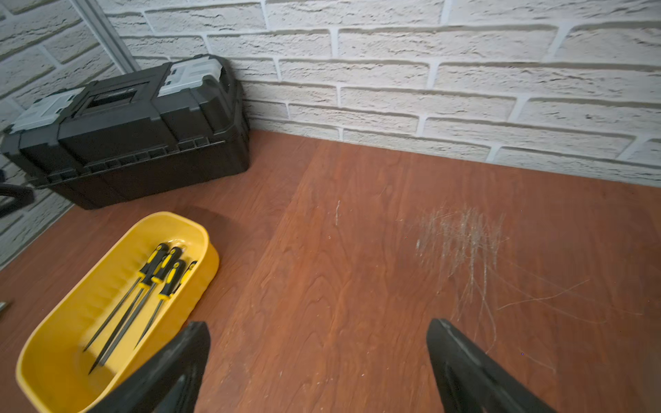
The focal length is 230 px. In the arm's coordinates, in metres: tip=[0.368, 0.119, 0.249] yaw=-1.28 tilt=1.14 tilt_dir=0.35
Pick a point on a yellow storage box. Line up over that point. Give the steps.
Yellow storage box: at (58, 386)
Where the gripper would land: (347, 380)
Gap right in the image: about -0.366 m
Gap up in the image: about -0.007 m
Image right, in the arm's axes = (cos(yaw), sin(yaw)) = (cos(-1.28), sin(-1.28)) = (0.287, -0.958)
Image up, in the arm's axes = (-sin(yaw), cos(yaw)) = (0.958, 0.287)
Move = gap right * image right + gap up * image up = -0.366 * (0.287, -0.958) + (-0.007) * (0.958, 0.287) = (-0.112, 0.349) m
Target = tip + move = (0.368, 0.119) + (-0.112, 0.349) = (0.256, 0.468) m
Length of the move = sqrt((-0.112)^2 + 0.349^2) = 0.367 m
Lined up before the move (within 0.02 m)? 0.367 >= 0.02, so no
